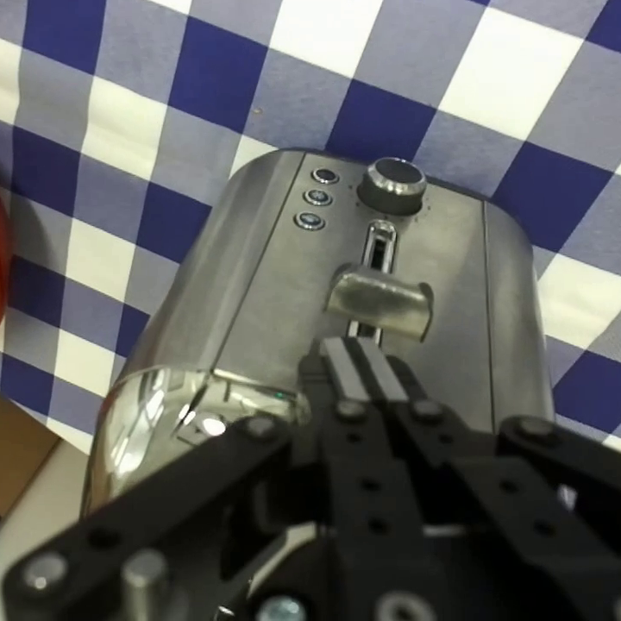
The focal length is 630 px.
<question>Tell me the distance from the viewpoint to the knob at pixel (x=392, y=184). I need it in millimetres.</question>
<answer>It's roughly 254 millimetres from the lens.</answer>
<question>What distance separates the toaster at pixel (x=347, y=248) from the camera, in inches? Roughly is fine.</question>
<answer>About 9 inches from the camera.</answer>
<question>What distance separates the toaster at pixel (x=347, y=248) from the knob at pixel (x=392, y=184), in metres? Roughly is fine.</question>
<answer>About 0.04 metres, straight-line.</answer>
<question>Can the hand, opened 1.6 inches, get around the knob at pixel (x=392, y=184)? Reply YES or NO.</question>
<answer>YES</answer>
